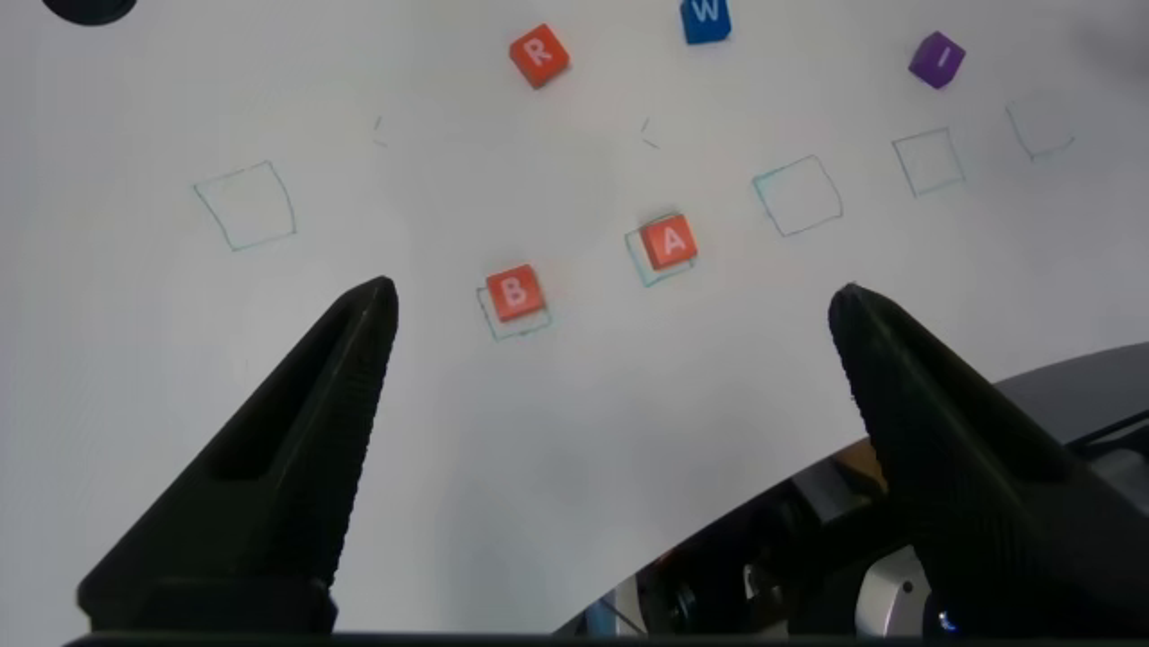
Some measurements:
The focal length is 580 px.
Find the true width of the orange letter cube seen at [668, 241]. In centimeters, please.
3.3

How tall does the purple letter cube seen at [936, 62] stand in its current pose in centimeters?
1.7

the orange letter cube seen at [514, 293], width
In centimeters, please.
3.1

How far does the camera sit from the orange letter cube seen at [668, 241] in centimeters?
39.6

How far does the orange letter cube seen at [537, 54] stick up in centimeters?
1.8

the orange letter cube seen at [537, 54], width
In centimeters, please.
3.2

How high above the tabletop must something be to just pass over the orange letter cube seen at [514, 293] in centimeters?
1.6

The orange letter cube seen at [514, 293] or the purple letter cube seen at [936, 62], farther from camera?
purple letter cube

